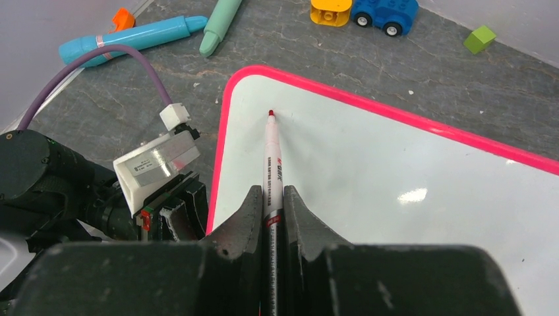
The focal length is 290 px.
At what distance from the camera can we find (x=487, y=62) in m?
0.418

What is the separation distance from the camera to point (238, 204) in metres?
0.227

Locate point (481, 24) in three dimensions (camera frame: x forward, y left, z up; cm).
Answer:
(42.2, -30.4, 20.2)

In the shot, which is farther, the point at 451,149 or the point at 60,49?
the point at 60,49

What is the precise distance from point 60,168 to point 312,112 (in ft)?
0.655

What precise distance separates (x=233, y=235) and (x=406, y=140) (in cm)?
11.8

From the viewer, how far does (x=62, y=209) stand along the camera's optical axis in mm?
238

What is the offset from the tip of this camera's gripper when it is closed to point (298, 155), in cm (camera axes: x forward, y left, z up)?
(3.9, -1.5, 1.9)

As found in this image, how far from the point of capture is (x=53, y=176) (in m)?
0.215

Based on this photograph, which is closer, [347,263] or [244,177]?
[347,263]

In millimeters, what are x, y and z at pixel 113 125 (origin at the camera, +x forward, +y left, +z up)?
(439, 256, 52)

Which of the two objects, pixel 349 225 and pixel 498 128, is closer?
pixel 349 225

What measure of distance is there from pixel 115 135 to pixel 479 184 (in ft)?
1.502

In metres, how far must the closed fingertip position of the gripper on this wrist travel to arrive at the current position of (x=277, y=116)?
0.055

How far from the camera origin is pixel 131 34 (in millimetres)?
451

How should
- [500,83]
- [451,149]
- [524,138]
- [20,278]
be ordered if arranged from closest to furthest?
[451,149] < [20,278] < [524,138] < [500,83]

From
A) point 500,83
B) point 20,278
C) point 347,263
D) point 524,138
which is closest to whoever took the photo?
point 347,263

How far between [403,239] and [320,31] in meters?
0.378

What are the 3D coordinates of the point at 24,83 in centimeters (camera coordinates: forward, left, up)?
(48.3, 43.4, 13.0)

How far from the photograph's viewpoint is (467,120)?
1.291ft

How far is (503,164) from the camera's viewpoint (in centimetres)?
14.5

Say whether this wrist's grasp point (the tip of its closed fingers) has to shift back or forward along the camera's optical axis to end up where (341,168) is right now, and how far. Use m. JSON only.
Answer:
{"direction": "forward", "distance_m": 0.031}

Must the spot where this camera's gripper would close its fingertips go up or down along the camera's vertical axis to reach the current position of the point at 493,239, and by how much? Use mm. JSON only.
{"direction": "down", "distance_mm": 30}

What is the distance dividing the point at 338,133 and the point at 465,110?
1.066 feet

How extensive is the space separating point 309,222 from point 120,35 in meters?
0.491

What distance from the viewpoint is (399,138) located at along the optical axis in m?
0.160

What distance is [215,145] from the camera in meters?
0.414
